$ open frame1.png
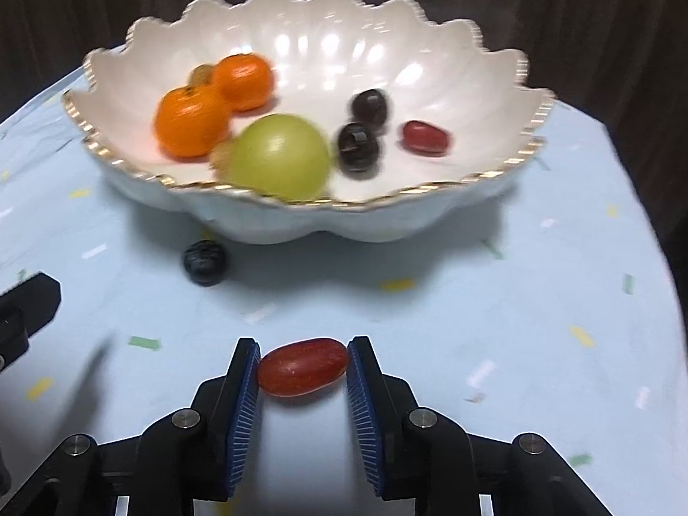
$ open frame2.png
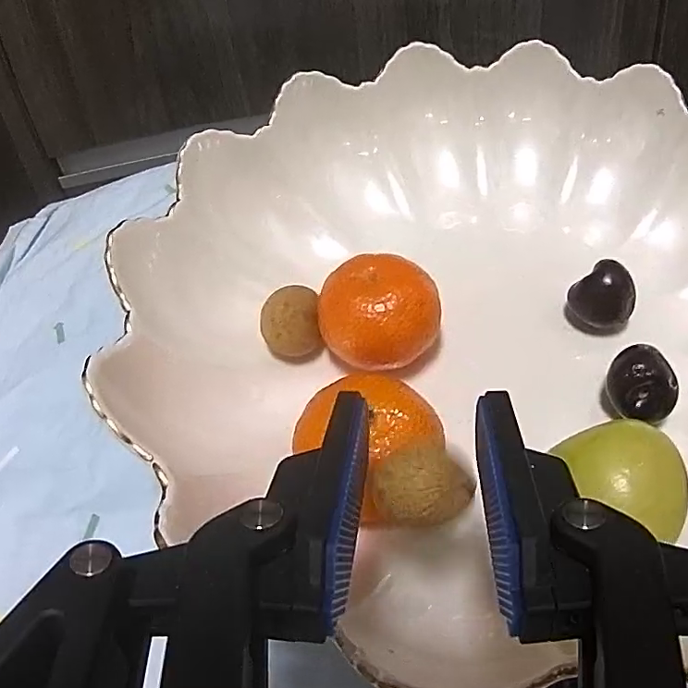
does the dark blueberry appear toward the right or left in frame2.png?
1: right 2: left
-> 1
